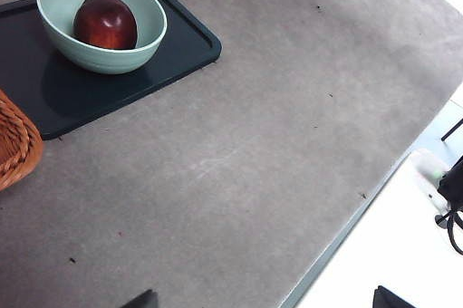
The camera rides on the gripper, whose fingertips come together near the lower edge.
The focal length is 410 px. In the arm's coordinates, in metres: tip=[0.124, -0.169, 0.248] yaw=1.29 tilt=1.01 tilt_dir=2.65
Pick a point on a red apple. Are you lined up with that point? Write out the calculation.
Red apple: at (103, 24)
Where the gripper would land, going straight down: below the image
Offset right in the image: about -0.115 m
Offset up in the image: about 0.328 m
Image right, in the arm's axes = (cos(yaw), sin(yaw)) = (cos(1.29), sin(1.29)) = (0.277, 0.961)
Image up, in the arm's axes = (-sin(yaw), cos(yaw)) = (-0.961, 0.277)
Move = offset right * image right + offset up * image up = -0.115 * (0.277, 0.961) + 0.328 * (-0.961, 0.277) = (-0.347, -0.020) m
Target = tip + move = (0.124, -0.169) + (-0.347, -0.020) = (-0.223, -0.189) m
Length of the move = sqrt((-0.347)^2 + (-0.020)^2) = 0.348 m
Lined up (within 0.02 m)? 0.348 >= 0.02, so no
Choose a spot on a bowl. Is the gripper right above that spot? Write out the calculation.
Bowl: at (59, 0)
Where the gripper would land, going straight down: below the image
Offset right in the image: about -0.165 m
Offset up in the image: about 0.359 m
Image right, in the arm's axes = (cos(yaw), sin(yaw)) = (cos(1.29), sin(1.29)) = (0.277, 0.961)
Image up, in the arm's axes = (-sin(yaw), cos(yaw)) = (-0.961, 0.277)
Move = offset right * image right + offset up * image up = -0.165 * (0.277, 0.961) + 0.359 * (-0.961, 0.277) = (-0.391, -0.059) m
Target = tip + move = (0.124, -0.169) + (-0.391, -0.059) = (-0.267, -0.228) m
Length of the move = sqrt((-0.391)^2 + (-0.059)^2) = 0.395 m
Lined up (within 0.02 m)? 0.395 >= 0.02, so no
